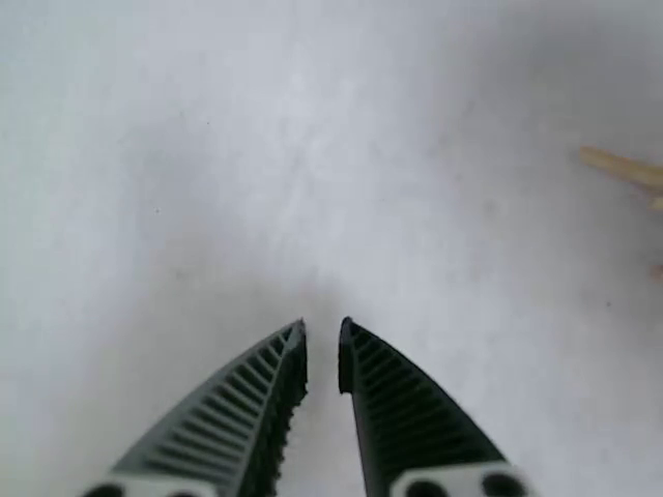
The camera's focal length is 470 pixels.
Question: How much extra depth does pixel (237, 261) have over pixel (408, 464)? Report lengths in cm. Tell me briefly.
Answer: 9.0 cm behind.

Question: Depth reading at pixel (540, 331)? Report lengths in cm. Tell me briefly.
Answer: The camera is 14.1 cm from pixel (540, 331).

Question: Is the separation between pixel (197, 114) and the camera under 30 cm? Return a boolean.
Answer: True

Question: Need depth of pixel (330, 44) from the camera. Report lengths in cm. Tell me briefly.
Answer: The camera is 18.2 cm from pixel (330, 44).

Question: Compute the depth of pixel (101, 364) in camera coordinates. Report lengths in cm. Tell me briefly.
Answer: The depth is 17.3 cm.

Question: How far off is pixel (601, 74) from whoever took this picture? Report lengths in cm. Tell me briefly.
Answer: Roughly 15.4 cm from the viewpoint.

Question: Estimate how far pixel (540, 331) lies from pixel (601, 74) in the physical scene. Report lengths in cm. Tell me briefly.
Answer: My estimate is 8.7 cm.

